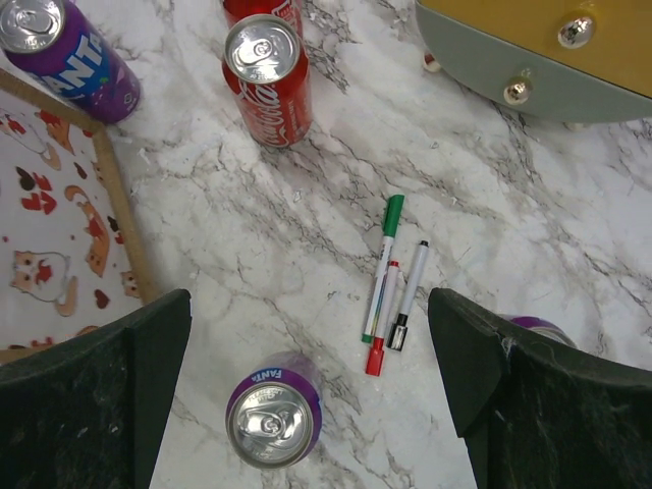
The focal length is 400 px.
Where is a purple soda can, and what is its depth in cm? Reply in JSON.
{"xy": [48, 38], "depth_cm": 28.6}
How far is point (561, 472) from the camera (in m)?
0.072
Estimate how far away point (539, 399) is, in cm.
7.5
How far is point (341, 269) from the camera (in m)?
0.379
